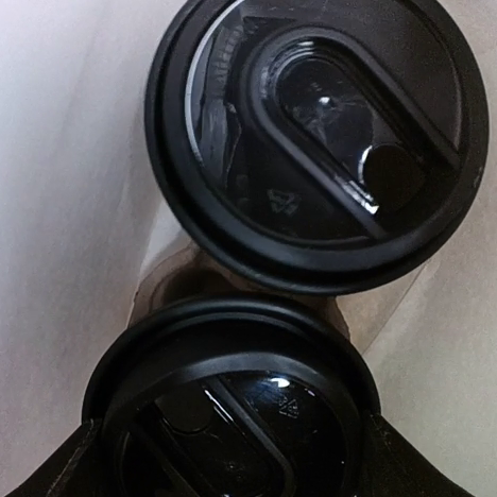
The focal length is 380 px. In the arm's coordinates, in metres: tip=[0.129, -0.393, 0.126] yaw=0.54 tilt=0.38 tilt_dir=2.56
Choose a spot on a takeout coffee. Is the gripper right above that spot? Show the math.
Takeout coffee: at (236, 412)
Spot straight below the gripper: (230, 439)
Gap right in the picture ≈ 0.003 m
Gap up in the picture ≈ 0.015 m
Picture right, in the arm's axes = (cos(yaw), sin(yaw)) = (cos(0.54), sin(0.54)) = (0.858, 0.514)
Picture up, in the arm's axes = (-sin(yaw), cos(yaw)) = (-0.514, 0.858)
Move = gap right × picture right + gap up × picture up = 0.003 × (0.858, 0.514) + 0.015 × (-0.514, 0.858) = (-0.005, 0.014) m
Goal = tip + move = (0.129, -0.393) + (-0.005, 0.014) = (0.124, -0.379) m
Length of the move = √((-0.005)² + 0.014²) = 0.015 m
Lined up (within 0.02 m)? 0.015 < 0.02, so yes
